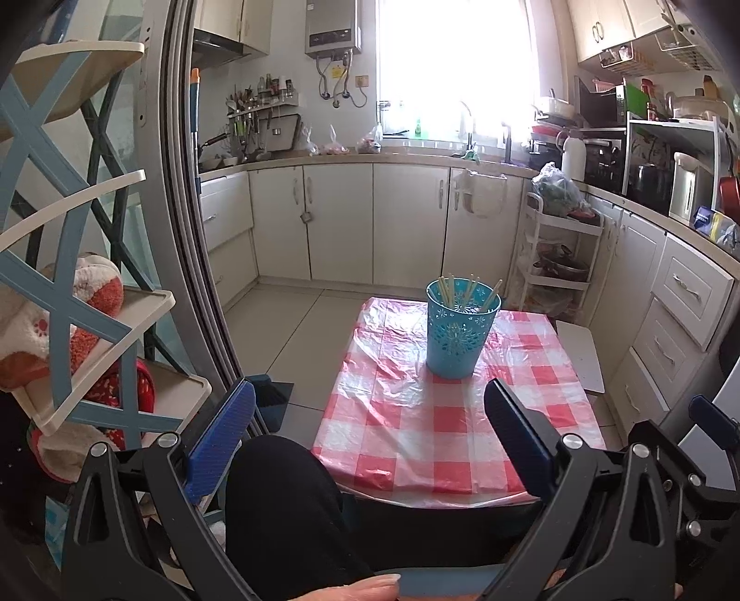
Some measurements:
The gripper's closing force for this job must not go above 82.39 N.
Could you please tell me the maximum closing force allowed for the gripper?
82.39 N
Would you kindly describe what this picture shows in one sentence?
A pair of black grippers is held in front of a covered table with a blue container of thin sticks on it, in a kitchen with white cabinets and a bright window.
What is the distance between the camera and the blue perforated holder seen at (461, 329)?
About 443 mm.
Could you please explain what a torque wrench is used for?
A torque wrench is used to tighten a nut or bolt to a specific torque.
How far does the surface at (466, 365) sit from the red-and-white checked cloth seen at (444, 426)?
About 124 mm.
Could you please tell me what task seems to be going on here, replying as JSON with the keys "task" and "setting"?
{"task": "handling thin sticks in a container on a table with grippers", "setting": "kitchen"}
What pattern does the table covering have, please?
Red-and-white checks
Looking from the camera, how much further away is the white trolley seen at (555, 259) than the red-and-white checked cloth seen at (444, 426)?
About 674 mm.
